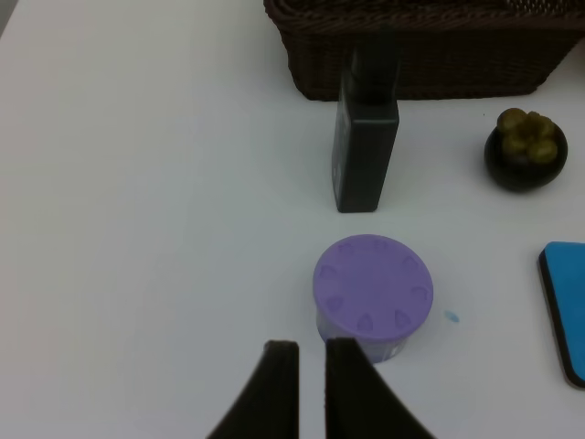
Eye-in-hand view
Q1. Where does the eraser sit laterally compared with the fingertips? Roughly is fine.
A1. 19 centimetres to the right

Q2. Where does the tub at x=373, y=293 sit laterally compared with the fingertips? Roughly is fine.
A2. 5 centimetres to the right

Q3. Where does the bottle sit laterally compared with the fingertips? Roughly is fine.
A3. 5 centimetres to the right

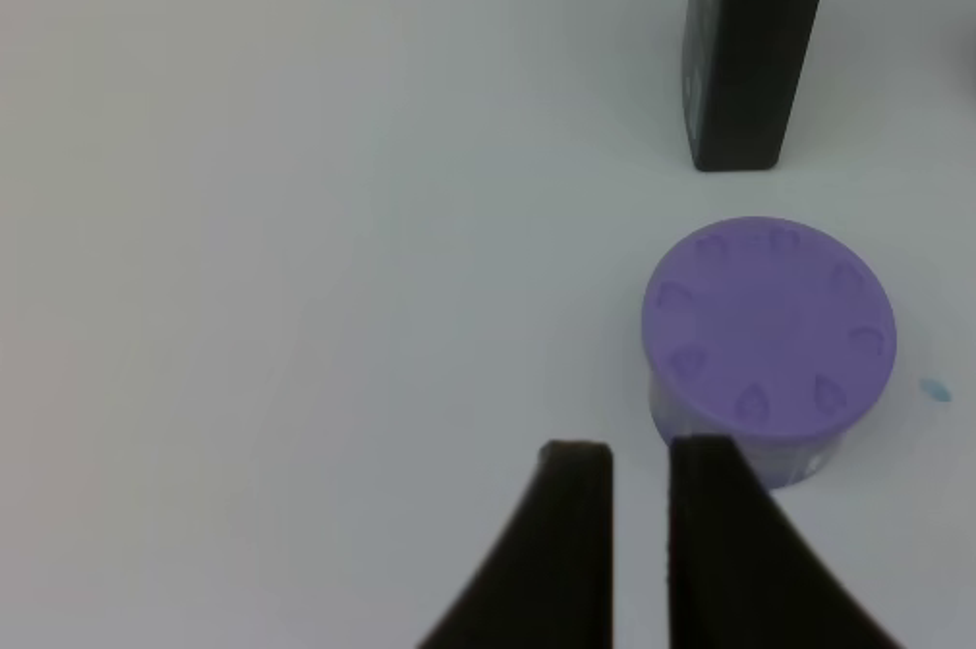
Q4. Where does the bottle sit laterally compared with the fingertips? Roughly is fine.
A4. 5 centimetres to the right

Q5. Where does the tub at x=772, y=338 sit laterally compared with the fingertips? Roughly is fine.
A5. 5 centimetres to the right

